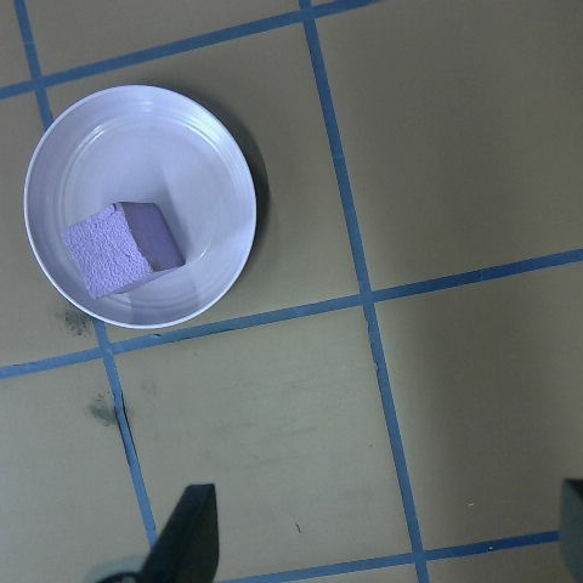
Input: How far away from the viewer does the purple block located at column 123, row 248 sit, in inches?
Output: 16.5 in
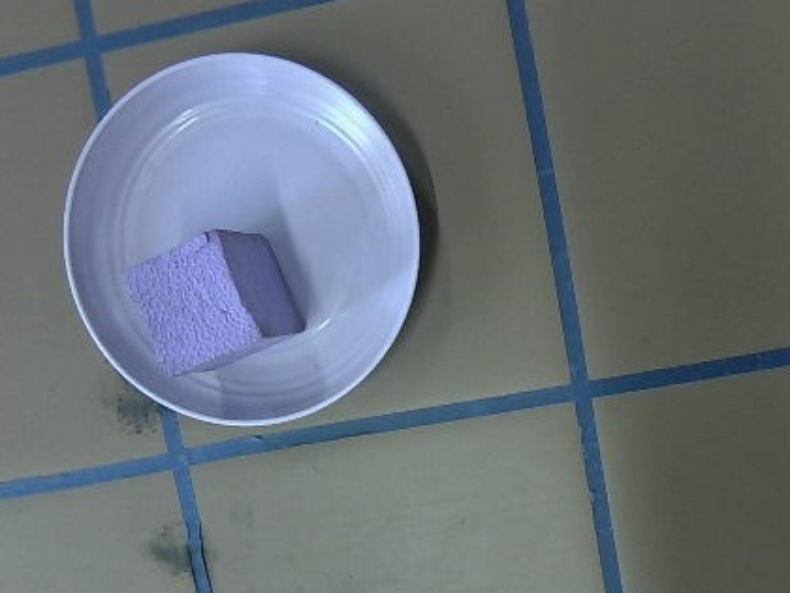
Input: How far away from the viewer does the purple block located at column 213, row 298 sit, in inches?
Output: 16.8 in
